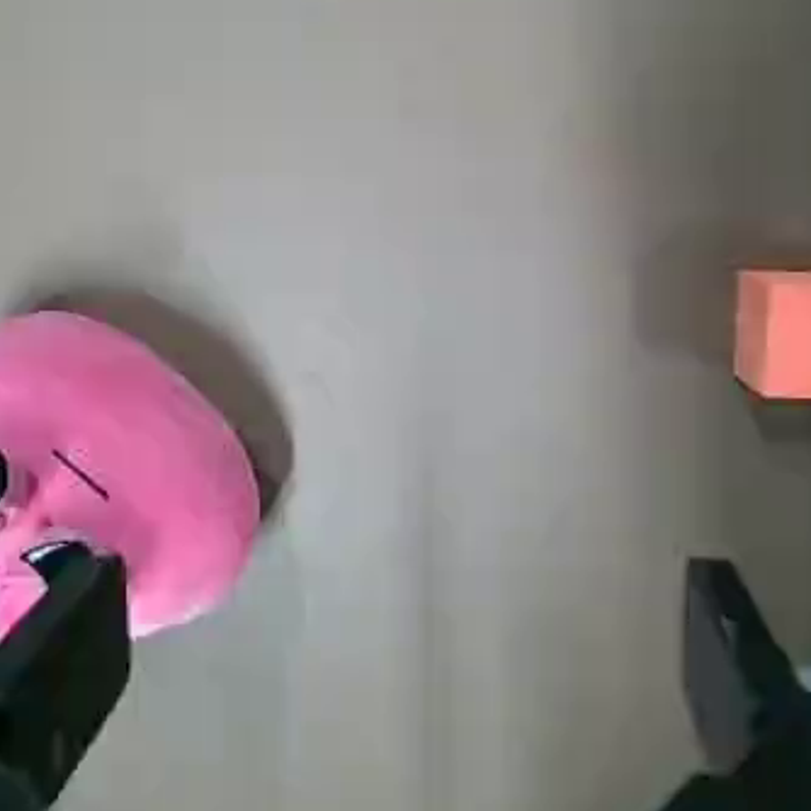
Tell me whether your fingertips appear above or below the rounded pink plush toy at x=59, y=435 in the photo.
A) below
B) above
A
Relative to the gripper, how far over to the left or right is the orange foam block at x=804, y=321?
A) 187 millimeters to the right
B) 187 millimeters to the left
A
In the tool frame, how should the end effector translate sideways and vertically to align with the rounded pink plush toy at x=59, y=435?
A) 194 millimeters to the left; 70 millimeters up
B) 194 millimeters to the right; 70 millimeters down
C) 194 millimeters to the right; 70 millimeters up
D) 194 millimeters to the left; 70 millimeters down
D
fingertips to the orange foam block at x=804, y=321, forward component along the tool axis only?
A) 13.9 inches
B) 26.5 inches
A
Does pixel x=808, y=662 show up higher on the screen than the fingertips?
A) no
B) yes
A
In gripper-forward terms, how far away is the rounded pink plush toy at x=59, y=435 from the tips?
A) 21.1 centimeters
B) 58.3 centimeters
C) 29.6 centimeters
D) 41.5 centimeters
C
